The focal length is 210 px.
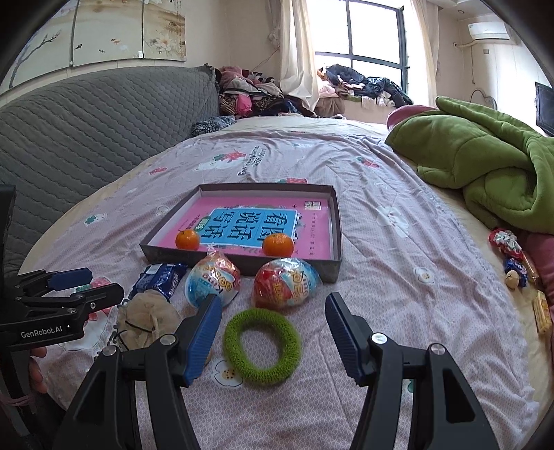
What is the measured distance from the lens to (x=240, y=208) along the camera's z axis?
1.352 feet

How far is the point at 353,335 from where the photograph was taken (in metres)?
0.08

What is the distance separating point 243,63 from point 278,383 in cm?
303.8

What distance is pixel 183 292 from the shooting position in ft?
0.81

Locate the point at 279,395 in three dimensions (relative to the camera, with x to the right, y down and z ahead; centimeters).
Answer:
(0.4, 13.7, 15.5)

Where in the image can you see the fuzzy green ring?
[262, 344]

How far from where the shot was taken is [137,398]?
5.39 inches

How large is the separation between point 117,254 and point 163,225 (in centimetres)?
11.2

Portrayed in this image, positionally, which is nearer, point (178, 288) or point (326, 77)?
point (178, 288)

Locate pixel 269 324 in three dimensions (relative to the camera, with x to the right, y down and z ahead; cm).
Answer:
(-0.5, 8.0, 19.6)

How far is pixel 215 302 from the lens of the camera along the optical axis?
112 mm

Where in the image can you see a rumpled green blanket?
[485,166]

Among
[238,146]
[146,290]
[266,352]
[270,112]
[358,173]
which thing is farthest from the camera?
[270,112]

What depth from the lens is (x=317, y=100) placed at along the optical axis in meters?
2.08

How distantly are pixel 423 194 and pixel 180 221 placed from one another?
532 millimetres

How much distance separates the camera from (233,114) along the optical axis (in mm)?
1598

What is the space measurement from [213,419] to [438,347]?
0.18 meters

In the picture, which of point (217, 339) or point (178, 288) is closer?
point (217, 339)

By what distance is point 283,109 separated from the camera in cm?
175.1
